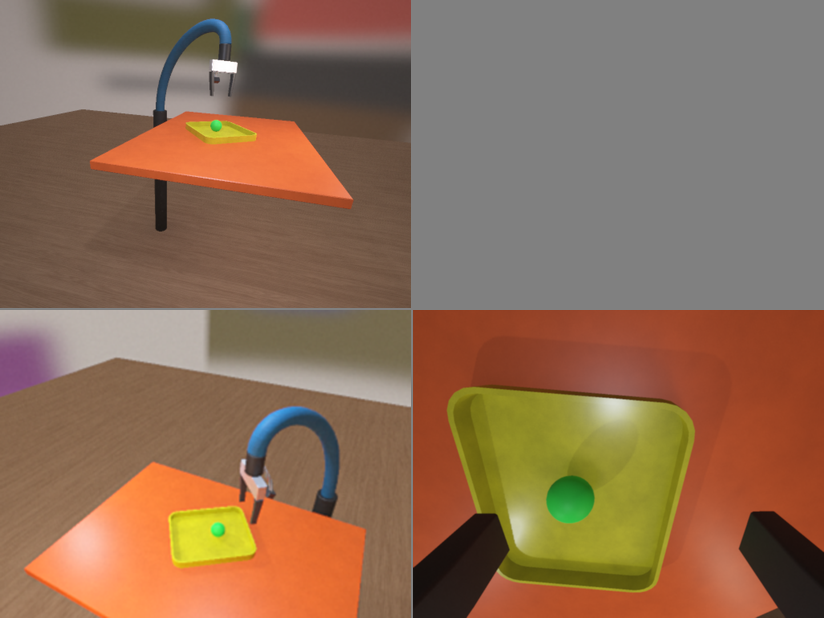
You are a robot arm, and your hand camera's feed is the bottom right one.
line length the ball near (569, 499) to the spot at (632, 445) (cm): 9.5
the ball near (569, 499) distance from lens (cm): 21.3
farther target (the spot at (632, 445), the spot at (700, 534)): spot at (700, 534)
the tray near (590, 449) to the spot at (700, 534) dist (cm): 20.8
